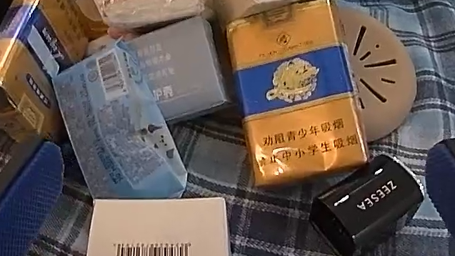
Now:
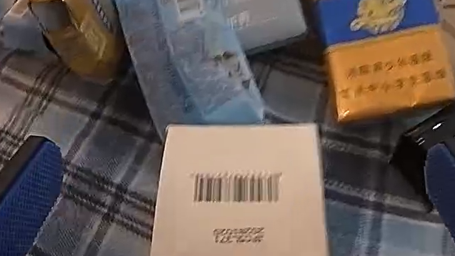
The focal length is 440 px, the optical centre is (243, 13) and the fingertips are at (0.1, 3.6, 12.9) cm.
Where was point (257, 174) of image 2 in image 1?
[169, 244]
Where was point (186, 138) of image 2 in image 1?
[110, 211]
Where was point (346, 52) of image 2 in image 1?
[262, 122]
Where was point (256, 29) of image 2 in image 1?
[180, 101]
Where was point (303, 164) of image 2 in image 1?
[211, 234]
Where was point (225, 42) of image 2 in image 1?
[149, 116]
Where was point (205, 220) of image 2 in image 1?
out of view
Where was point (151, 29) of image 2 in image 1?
[80, 107]
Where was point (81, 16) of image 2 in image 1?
[17, 97]
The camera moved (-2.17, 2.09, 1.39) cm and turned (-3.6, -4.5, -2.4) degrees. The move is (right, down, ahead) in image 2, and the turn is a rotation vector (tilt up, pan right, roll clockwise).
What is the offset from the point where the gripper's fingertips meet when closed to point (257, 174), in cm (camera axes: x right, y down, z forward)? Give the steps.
In image 1: (169, 244)
Lens distortion: too large to triangulate
Estimated depth ~ 12.7 cm
Right of the camera ~ 0.4 cm
Down from the camera ~ 4.9 cm
Offset = (right, down, depth) - fingertips = (0.4, 4.9, 12.7) - (0.1, 3.6, 12.9) = (0.3, 1.3, -0.2) cm
Is that point where the fingertips would close? maybe
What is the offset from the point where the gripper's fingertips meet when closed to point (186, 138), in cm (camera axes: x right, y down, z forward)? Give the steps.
In image 1: (110, 211)
Lens distortion: too large to triangulate
Estimated depth ~ 13.8 cm
Right of the camera ~ -1.9 cm
Down from the camera ~ 4.1 cm
Offset = (right, down, depth) - fingertips = (-1.9, 4.1, 13.8) - (0.1, 3.6, 12.9) = (-2.0, 0.5, 0.9) cm
Is that point where the fingertips would close? maybe
